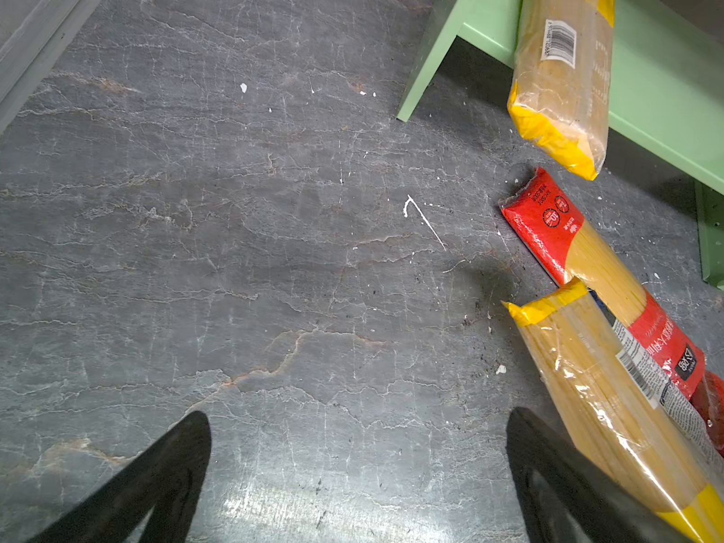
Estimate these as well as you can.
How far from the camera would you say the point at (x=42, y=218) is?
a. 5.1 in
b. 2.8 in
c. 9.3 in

c. 9.3 in

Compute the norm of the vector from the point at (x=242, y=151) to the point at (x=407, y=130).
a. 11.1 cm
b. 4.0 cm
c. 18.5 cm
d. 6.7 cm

c. 18.5 cm

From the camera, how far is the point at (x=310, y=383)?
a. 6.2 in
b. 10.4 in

b. 10.4 in

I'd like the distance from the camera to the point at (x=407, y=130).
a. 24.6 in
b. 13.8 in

b. 13.8 in

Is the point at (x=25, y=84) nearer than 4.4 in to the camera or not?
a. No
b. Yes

a. No

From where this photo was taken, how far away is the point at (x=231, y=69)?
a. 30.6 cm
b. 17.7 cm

a. 30.6 cm

